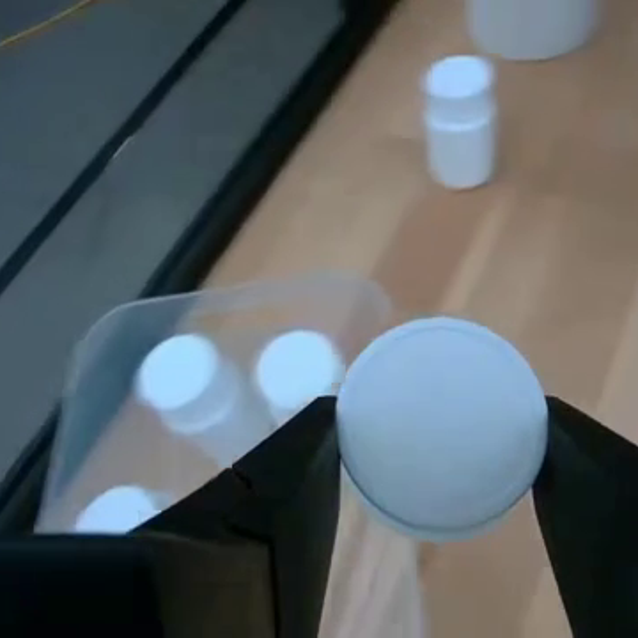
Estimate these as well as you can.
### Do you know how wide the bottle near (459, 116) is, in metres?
0.037 m.

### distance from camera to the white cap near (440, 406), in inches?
3.7 in.

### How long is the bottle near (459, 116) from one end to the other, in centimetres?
7.5 cm.

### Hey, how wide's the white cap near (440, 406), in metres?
0.034 m.

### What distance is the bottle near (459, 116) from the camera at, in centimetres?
31.4 cm.

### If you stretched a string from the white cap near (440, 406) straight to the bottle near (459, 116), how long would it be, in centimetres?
25.8 cm.

